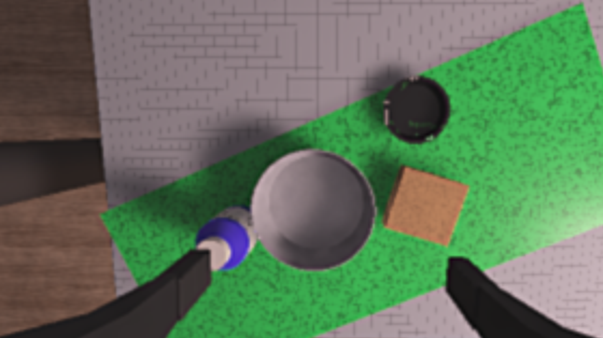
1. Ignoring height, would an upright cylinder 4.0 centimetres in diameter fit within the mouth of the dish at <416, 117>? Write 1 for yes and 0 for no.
1
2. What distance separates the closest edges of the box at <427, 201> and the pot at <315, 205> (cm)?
1.7 centimetres
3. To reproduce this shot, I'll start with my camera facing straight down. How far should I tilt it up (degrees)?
8 deg
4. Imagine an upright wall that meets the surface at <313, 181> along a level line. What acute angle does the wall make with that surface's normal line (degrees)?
0 deg
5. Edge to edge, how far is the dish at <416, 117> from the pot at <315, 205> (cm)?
5.5 centimetres
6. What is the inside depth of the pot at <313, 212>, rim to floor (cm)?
5.2 centimetres
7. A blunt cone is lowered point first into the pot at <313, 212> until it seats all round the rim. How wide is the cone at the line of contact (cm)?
13.1 centimetres
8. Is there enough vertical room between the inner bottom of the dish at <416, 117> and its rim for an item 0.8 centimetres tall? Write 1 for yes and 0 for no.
1
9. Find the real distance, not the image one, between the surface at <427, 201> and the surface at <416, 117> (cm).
9.7 centimetres
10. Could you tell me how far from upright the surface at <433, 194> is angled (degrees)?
90 deg
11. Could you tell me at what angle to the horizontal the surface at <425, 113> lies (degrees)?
1 deg
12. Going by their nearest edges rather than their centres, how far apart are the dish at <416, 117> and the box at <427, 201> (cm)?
2.5 centimetres
